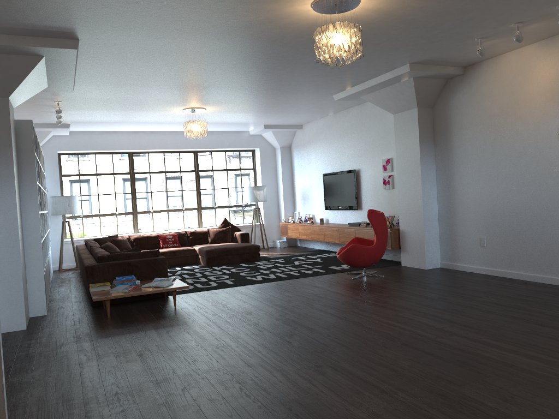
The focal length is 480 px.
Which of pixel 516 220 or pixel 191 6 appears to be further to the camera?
pixel 516 220

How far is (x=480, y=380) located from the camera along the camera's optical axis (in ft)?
10.4

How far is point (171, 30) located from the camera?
15.7 feet

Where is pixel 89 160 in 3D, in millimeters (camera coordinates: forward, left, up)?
(11073, 4339, 1118)

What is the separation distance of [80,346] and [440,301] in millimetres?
3800

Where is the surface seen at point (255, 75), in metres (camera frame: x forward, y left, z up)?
(6.73, 0.33, 1.86)

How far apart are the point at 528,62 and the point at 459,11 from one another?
6.30 ft

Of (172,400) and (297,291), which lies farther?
(297,291)

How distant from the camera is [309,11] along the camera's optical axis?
4496mm

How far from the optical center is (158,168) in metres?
11.7

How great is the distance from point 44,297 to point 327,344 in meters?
3.80

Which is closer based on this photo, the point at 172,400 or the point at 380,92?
the point at 172,400

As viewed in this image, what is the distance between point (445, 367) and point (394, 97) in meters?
5.19

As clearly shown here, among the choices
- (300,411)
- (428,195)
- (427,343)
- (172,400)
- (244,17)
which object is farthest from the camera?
(428,195)

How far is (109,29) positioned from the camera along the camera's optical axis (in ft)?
15.2

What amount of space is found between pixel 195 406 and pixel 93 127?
8485 mm

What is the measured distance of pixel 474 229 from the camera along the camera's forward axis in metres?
7.07

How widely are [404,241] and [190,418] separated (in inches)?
230

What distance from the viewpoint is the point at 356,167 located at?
32.0ft

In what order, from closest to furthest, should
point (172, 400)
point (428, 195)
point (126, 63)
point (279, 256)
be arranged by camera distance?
point (172, 400) → point (126, 63) → point (428, 195) → point (279, 256)

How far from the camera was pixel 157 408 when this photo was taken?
3.06 m

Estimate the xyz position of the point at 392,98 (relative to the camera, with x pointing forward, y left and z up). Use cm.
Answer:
(775, -181, 178)

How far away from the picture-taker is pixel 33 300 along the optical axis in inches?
234
